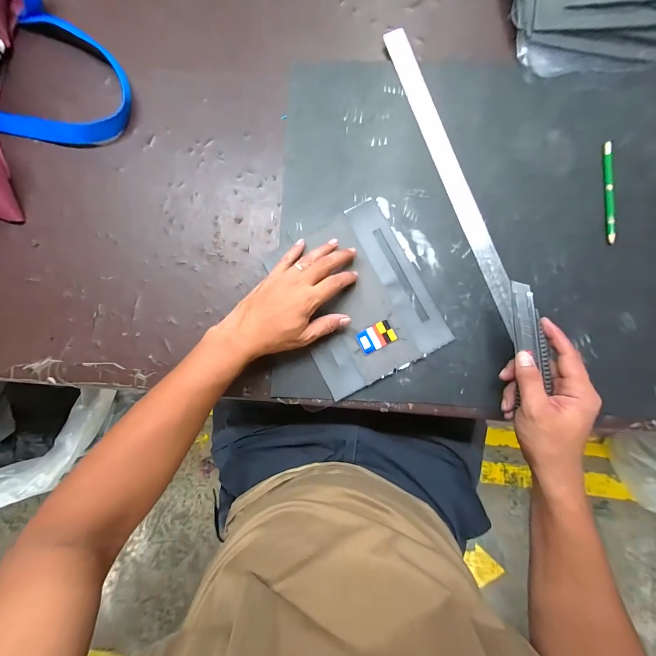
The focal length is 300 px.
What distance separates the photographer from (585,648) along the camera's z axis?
0.281m

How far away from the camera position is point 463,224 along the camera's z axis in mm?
401

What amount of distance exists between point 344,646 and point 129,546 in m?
1.396

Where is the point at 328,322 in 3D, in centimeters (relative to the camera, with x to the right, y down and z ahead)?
(0.1, -0.7, 36.5)

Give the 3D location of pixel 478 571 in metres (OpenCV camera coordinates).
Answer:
(0.563, 0.910, 1.107)

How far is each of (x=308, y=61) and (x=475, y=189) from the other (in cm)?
30.2

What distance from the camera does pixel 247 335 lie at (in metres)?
0.325

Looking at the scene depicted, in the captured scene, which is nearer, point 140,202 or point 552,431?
point 552,431

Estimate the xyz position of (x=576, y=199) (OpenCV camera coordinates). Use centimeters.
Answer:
(33.4, -17.3, 39.9)

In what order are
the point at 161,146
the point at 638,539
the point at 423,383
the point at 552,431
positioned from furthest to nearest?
the point at 638,539 → the point at 161,146 → the point at 423,383 → the point at 552,431

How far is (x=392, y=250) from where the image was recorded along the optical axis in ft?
1.320

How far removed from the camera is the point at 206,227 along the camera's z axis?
413 millimetres

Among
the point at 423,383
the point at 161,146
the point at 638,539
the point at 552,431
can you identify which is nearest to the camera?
the point at 552,431

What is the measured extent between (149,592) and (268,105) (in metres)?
1.657

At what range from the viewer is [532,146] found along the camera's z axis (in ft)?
1.356

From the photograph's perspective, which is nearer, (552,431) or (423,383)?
(552,431)

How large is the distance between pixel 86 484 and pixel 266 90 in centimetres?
52.7

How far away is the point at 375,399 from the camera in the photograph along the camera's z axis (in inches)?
15.44

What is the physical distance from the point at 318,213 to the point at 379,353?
0.208 meters

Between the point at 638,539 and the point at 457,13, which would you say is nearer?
the point at 457,13

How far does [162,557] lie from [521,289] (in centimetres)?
146.9

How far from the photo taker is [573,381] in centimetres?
30.0

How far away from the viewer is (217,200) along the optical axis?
0.417 metres
